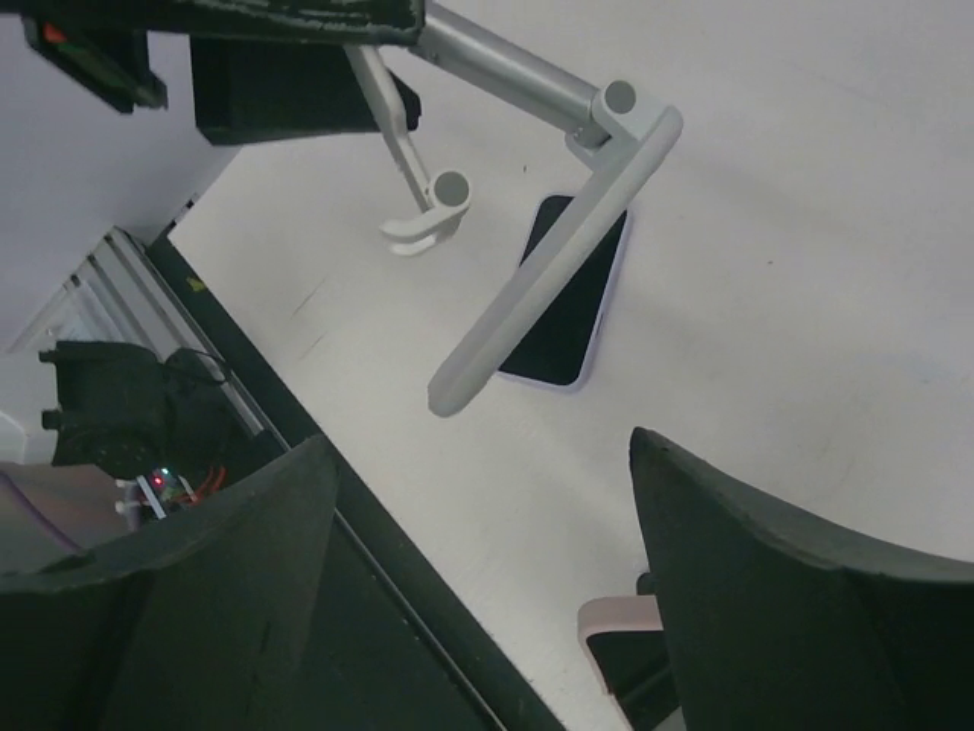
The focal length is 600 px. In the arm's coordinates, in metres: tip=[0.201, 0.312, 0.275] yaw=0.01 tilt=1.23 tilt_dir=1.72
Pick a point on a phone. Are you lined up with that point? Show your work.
Phone: pixel (553, 357)
Spot straight below the gripper: (630, 522)
Gap right in the picture ≈ -0.044 m
Gap up in the picture ≈ 0.114 m
Picture right, in the arm's axes = (cos(yaw), sin(yaw)) = (cos(0.01), sin(0.01)) = (1.000, 0.010)
Picture up, in the arm's axes = (-sin(yaw), cos(yaw)) = (-0.010, 1.000)
Move = gap right × picture right + gap up × picture up = -0.044 × (1.000, 0.010) + 0.114 × (-0.010, 1.000) = (-0.045, 0.114) m
Goal = tip + move = (0.201, 0.312) + (-0.045, 0.114) = (0.156, 0.426) m
Length of the move = √((-0.045)² + 0.114²) = 0.123 m
Lined up (within 0.02 m)? 0.123 ≥ 0.02, so no
